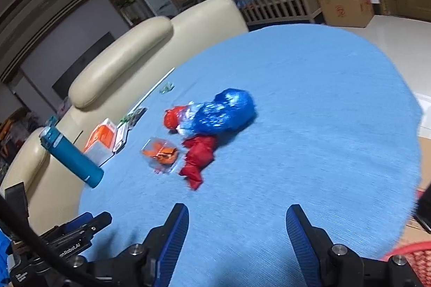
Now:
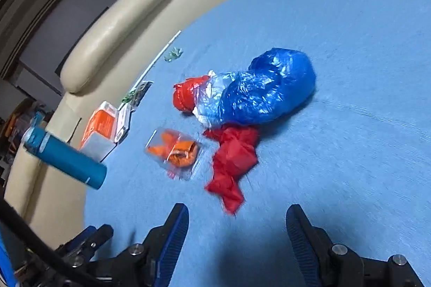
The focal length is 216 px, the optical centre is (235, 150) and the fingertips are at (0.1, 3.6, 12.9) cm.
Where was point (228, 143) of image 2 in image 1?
[195, 145]
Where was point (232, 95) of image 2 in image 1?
[200, 115]
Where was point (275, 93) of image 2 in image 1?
[225, 115]
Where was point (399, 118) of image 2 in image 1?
[306, 129]
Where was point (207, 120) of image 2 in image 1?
[185, 132]
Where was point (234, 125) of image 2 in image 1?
[201, 135]
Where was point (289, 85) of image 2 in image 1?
[234, 111]
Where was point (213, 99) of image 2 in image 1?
[189, 119]
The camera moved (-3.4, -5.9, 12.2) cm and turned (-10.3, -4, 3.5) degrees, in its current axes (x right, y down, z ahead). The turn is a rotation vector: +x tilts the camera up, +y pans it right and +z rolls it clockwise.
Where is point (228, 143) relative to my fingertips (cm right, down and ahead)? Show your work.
Same point in image 1: (195, 145)
Lens distortion: small
Corrected for the turn = (195, 145) rotated by (10.3, 4, -3.5) degrees = (208, 108)
Parallax in y = 108 - 143 = -35 px
Pixels from centre = 108 - 150 = -42 px
Depth = (focal length * move down - pixels from centre * move ahead) / parallax = (216 * (-5.9) - (-42) * 12.2) / (-35) = (-1274.4 - (-512.4)) / (-35) = -762 / (-35) = 21.8 cm
Right of the camera = (x - centre x) * depth / focal length = (228 - 235) * 21.8 / 216 = -0.7 cm
Down from the camera = (y - centre y) * depth / focal length = (143 - 150) * 21.8 / 216 = -0.7 cm
Offset = (right, down, depth) - fingertips = (-0.7, -0.7, 21.8) - (0.1, 3.6, 12.9) = (-0.8, -4.3, 8.9) cm
Between the fingers? no
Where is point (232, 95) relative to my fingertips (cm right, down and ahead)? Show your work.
Same point in image 1: (200, 115)
Lens distortion: too large to triangulate
Estimated depth ~ 19.3 cm
Right of the camera ~ -0.2 cm
Down from the camera ~ -5.1 cm
Offset = (right, down, depth) - fingertips = (-0.2, -5.1, 19.3) - (0.1, 3.6, 12.9) = (-0.3, -8.7, 6.4) cm
Between the fingers? no
